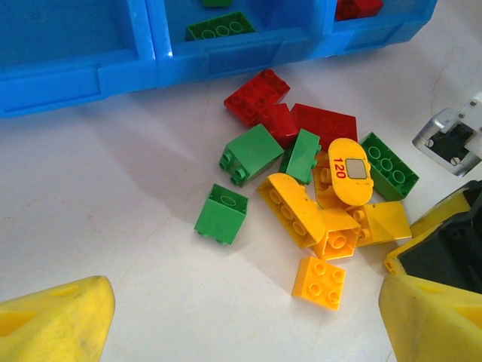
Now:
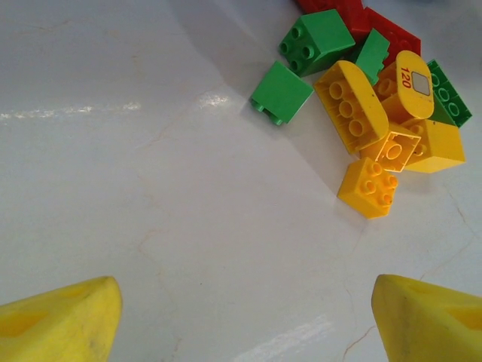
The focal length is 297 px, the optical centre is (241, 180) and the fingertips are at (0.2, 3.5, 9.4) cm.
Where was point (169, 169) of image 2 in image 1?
[130, 315]
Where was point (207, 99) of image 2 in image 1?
[158, 237]
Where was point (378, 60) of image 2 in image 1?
[309, 159]
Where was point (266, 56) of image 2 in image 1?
[208, 175]
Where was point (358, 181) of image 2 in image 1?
[304, 285]
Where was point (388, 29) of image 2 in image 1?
[321, 117]
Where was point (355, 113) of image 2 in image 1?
[294, 217]
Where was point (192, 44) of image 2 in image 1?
[139, 188]
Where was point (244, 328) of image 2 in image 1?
out of view
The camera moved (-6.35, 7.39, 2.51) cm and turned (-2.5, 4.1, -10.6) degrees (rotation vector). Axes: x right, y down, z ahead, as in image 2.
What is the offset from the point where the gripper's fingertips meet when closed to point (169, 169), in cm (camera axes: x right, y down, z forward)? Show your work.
In image 1: (130, 315)
Lens distortion: small
Corrected for the turn = (130, 315) rotated by (2.5, -4.1, 10.6) degrees = (85, 279)
Shift in y = 279 − 169 = 110 px
Pixels from centre = 279 − 180 = 99 px
Depth = (focal length × move down − pixels from centre × move ahead) ÷ shift = (297 × 7.39 − 99 × 2.51) ÷ 110 = (2194.83 − 248.49) ÷ 110 = 1946.34 ÷ 110 = 17.7 cm
Right of the camera = (x − centre x) × depth ÷ focal length = (169 − 241) × 17.7 ÷ 297 = -4.3 cm
Down from the camera = (y − centre y) × depth ÷ focal length = (169 − 180) × 17.7 ÷ 297 = -0.7 cm
From the fingertips = (right, down, depth) − fingertips = (-4.3, -0.7, 17.7) − (0.2, 3.5, 9.4) = (-4.5, -4.2, 8.3) cm
Between the fingers? no
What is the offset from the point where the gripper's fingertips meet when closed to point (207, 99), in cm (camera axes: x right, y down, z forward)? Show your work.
In image 1: (158, 237)
Lens distortion: small
Corrected for the turn = (158, 237) rotated by (2.5, -4.1, 10.6) degrees = (127, 206)
Shift in y = 206 − 99 = 107 px
Pixels from centre = 206 − 180 = 26 px
Depth = (focal length × move down − pixels from centre × move ahead) ÷ shift = (297 × 7.39 − 26 × 2.51) ÷ 107 = (2194.83 − 65.26) ÷ 107 = 2129.57 ÷ 107 = 19.9 cm
Right of the camera = (x − centre x) × depth ÷ focal length = (207 − 241) × 19.9 ÷ 297 = -2.3 cm
Down from the camera = (y − centre y) × depth ÷ focal length = (99 − 180) × 19.9 ÷ 297 = -5.4 cm
From the fingertips = (right, down, depth) − fingertips = (-2.3, -5.4, 19.9) − (0.2, 3.5, 9.4) = (-2.5, -8.9, 10.5) cm
Between the fingers? no
